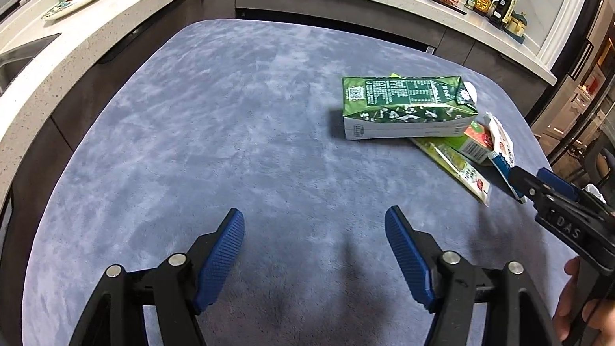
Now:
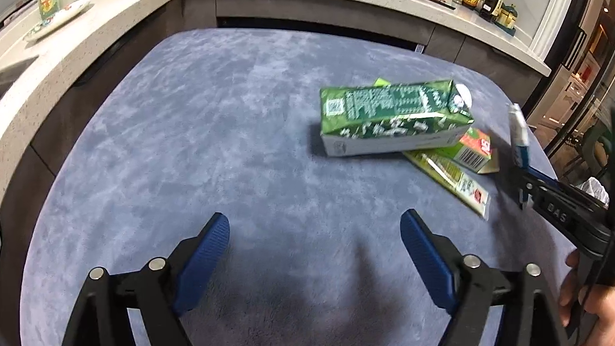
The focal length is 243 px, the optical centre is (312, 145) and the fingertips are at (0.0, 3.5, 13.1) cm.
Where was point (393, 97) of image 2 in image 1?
[408, 88]
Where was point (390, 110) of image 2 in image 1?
[405, 99]
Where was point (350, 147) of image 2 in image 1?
[367, 130]
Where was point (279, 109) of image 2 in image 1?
[301, 95]
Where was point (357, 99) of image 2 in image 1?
[376, 87]
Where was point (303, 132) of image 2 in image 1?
[324, 116]
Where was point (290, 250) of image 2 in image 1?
[310, 219]
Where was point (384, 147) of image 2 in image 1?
[397, 133]
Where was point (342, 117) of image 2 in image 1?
[362, 102]
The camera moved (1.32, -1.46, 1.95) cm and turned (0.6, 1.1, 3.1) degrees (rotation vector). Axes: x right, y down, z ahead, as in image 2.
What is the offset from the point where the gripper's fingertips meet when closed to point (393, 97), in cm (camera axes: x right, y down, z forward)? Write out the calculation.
Same point in image 1: (408, 88)
Lens distortion: too large to triangulate
Depth by eye: about 17.3 cm
Right of the camera: about 6.1 cm
Down from the camera: about -3.6 cm
Offset = (right, down, depth) - fingertips = (6.1, -3.6, 17.3) - (0.0, 3.5, 13.1) = (6.1, -7.1, 4.2) cm
Is that point where the fingertips would close? no
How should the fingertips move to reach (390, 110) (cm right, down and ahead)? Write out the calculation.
Same point in image 1: (405, 99)
Lens distortion: too large to triangulate
Depth by eye: about 16.9 cm
Right of the camera: about 5.6 cm
Down from the camera: about -2.5 cm
Offset = (right, down, depth) - fingertips = (5.6, -2.5, 16.9) - (0.0, 3.5, 13.1) = (5.6, -6.0, 3.8) cm
Is that point where the fingertips would close? no
